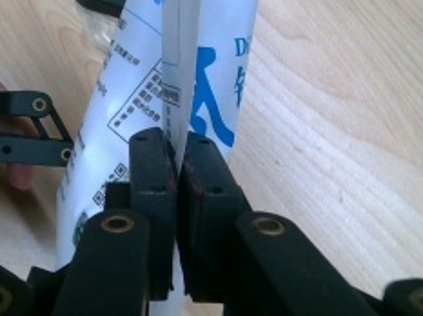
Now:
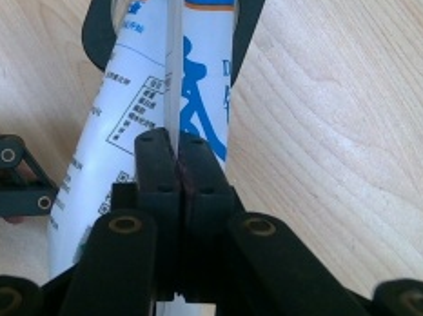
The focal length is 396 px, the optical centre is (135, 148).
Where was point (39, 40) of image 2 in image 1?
[20, 10]
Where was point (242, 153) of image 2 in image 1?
hidden
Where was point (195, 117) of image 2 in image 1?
moved
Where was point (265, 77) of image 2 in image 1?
hidden
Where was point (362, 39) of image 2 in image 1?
[327, 0]
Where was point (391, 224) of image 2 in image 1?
[375, 174]
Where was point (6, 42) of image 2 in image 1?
out of view
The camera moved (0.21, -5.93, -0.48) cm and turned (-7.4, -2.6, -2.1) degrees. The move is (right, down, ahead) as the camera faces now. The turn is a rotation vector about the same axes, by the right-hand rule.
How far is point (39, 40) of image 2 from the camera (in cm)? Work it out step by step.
In image 1: (20, 10)
Lens distortion: small
Without the rotation = (20, 10) rotated by (7.4, 2.6, 2.1) degrees = (40, -52)
Parallax in y = -52 - 40 = -92 px
Pixels from centre = -52 - 148 = -200 px
Depth = (focal length × move down - pixels from centre × move ahead) / parallax = (396 × (-5.93) - (-200) × (-0.48)) / (-92) = (-2348.28 - 96) / (-92) = -2444.28 / (-92) = 26.6 cm
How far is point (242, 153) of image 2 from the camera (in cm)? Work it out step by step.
In image 1: hidden, so can't triangulate
Depth ≈ 25.8 cm
